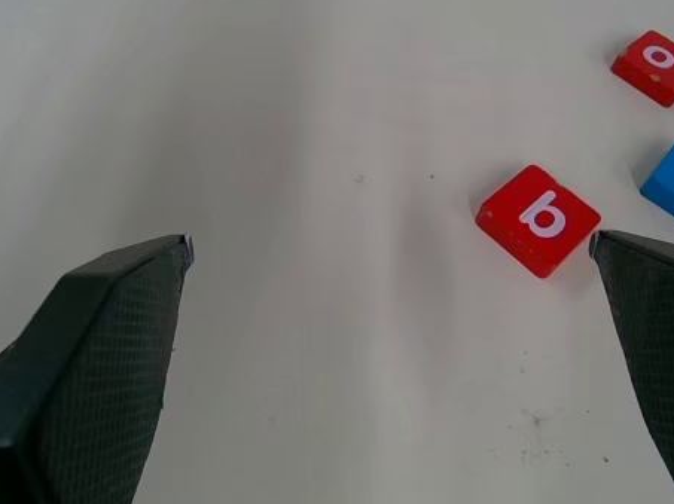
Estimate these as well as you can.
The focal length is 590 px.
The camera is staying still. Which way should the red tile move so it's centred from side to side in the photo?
left
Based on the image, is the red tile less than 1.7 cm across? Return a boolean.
false
